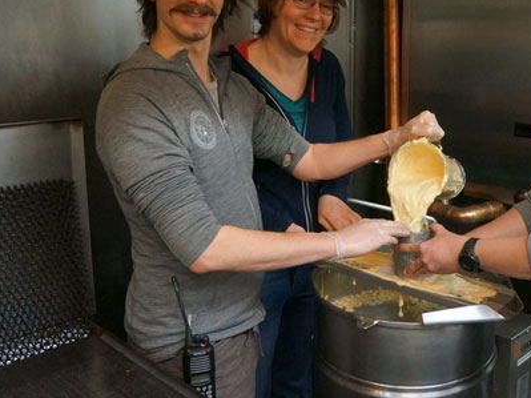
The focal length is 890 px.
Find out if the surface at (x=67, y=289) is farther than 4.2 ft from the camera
yes

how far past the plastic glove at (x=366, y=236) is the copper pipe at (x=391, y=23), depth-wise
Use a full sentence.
In this image, the copper pipe at (x=391, y=23) is behind the plastic glove at (x=366, y=236) by roughly 4.2 ft.

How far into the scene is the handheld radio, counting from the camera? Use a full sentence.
The distance from the camera to the handheld radio is 6.0 ft.

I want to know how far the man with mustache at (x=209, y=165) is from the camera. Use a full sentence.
The camera's distance to the man with mustache at (x=209, y=165) comes out to 6.3 ft.

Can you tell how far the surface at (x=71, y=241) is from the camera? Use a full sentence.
The surface at (x=71, y=241) appears at a camera distance of 6.6 ft.

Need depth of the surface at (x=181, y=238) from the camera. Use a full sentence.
The estimated depth of the surface at (x=181, y=238) from the camera is 5.9 ft.

